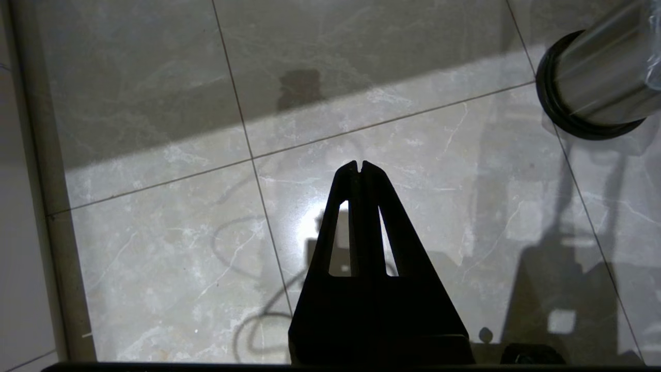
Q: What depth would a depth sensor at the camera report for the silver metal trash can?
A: around 56.5 cm
